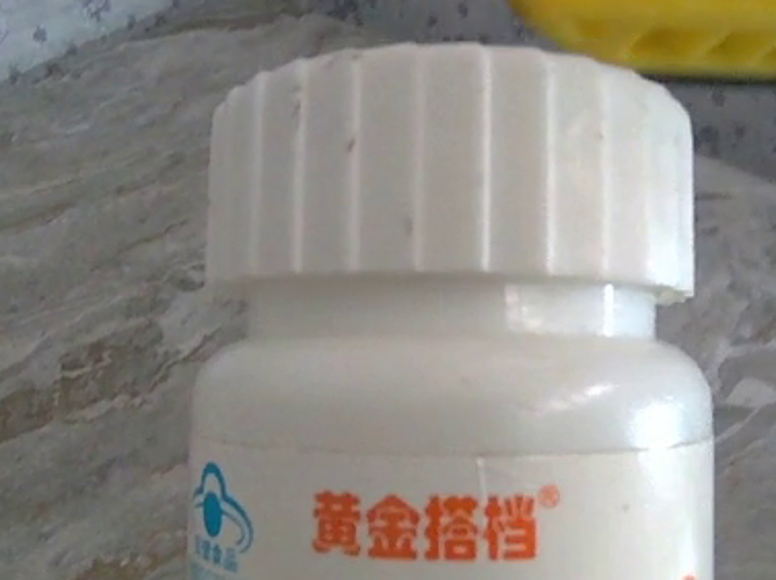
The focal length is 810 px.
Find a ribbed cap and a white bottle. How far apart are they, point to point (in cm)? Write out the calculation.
Ribbed cap: at (451, 157), depth ≈ 5.1 cm
White bottle: at (451, 517), depth ≈ 4.9 cm
Gap in the image plane ≈ 2.2 cm
Depth gap = 5.1 - 4.9 = 0.2 cm
Straight-line distance = sqrt(gap in the image plane^2 + depth gap^2) = sqrt(2.2^2 + 0.2^2) = 2.2 cm
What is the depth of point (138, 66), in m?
0.585
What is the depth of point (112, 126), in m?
0.524
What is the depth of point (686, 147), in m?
0.062
